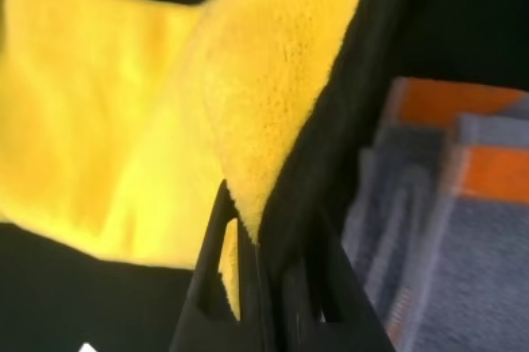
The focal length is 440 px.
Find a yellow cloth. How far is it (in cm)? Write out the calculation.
Location: (138, 99)
Edges: (165, 3), (165, 265)
Span in pixels = 265 - 3 = 262 px
Real span ≈ 14.4 cm
Depth = focal length · real span / span in pixels = 440 · 14.4 / 262 = 24.2 cm
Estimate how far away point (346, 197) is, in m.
0.209
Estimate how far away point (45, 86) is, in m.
0.260
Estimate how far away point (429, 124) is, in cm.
19.2
